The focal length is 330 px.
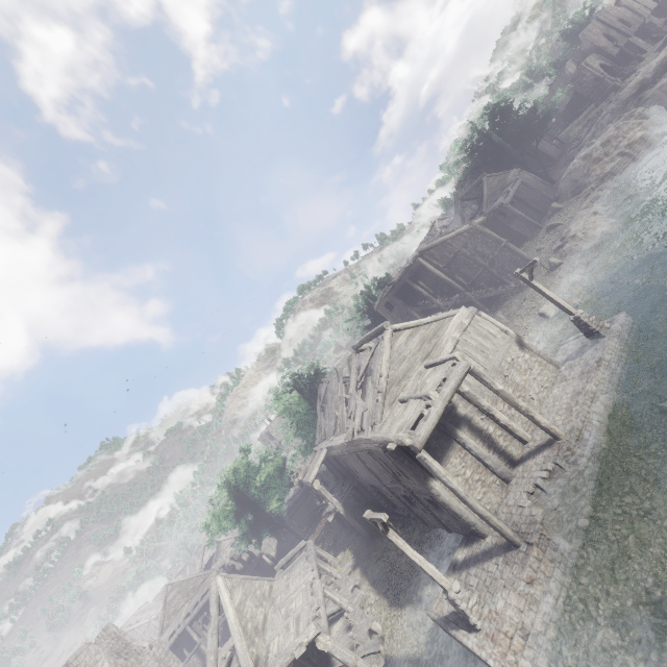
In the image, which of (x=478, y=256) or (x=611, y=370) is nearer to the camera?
(x=611, y=370)

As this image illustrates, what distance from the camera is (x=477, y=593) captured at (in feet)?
38.5

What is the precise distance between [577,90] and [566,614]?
220 feet

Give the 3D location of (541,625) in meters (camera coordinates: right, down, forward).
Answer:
(6.36, 8.94, 10.20)

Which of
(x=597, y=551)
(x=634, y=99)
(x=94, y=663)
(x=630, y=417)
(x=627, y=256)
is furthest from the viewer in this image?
(x=634, y=99)

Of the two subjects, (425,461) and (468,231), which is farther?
(468,231)

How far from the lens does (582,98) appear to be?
5900 cm

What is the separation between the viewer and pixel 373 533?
21828 millimetres

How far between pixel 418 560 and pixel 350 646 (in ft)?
23.1

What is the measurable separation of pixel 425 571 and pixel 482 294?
24688 mm

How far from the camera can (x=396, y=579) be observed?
17.9 m

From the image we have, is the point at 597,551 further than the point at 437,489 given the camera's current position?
No

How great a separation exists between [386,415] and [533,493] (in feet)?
20.8

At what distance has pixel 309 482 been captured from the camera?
2181 centimetres

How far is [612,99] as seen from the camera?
4506 cm

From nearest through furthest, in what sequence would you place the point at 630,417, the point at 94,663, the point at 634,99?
the point at 630,417
the point at 94,663
the point at 634,99

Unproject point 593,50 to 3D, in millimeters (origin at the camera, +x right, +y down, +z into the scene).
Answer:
(42030, -45736, 53906)

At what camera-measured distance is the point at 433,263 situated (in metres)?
33.2

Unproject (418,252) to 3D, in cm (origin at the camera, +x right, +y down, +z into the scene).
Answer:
(842, -801, 3306)

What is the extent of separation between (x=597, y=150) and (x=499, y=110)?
17401 millimetres

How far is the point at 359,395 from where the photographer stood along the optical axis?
1730 cm

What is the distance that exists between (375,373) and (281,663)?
11.4 m

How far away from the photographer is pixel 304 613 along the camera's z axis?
45.9 feet
